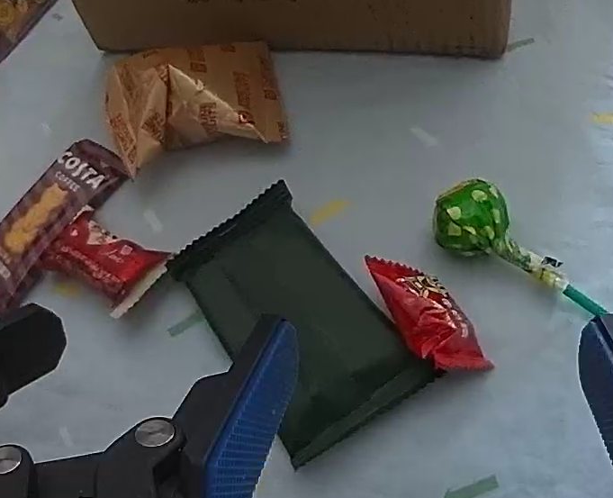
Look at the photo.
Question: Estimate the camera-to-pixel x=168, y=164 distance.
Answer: 23.8 cm

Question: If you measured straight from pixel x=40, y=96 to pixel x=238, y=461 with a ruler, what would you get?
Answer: 28.3 cm

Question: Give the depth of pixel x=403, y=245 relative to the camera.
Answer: 18.8 cm

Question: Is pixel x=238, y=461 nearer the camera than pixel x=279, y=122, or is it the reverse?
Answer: pixel x=238, y=461

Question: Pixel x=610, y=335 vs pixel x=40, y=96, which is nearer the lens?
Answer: pixel x=610, y=335

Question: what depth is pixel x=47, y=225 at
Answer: 22.8 cm

